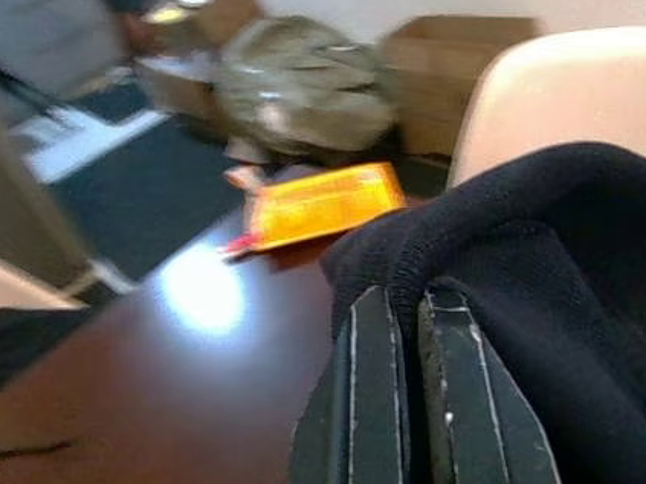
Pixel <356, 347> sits eight centimetres from the camera.
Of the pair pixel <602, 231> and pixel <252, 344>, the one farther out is pixel <252, 344>.
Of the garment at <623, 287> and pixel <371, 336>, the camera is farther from the garment at <623, 287>.
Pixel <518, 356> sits ten centimetres from the camera.
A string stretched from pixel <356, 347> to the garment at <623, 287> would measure eight centimetres.
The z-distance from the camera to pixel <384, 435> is seven centimetres.
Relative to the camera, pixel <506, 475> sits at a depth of seven centimetres.
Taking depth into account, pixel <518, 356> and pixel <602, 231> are four centimetres apart.
